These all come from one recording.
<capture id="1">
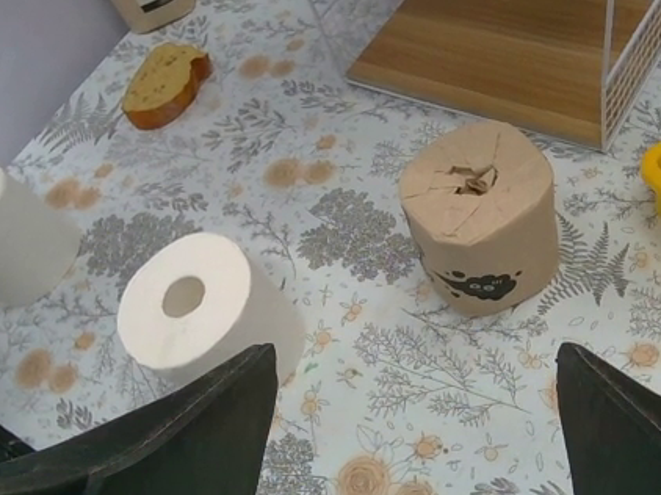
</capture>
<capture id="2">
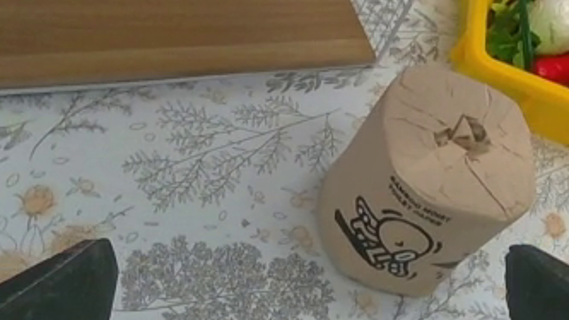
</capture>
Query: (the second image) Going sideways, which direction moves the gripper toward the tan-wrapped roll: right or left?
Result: right
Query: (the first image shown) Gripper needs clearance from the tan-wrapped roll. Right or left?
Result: left
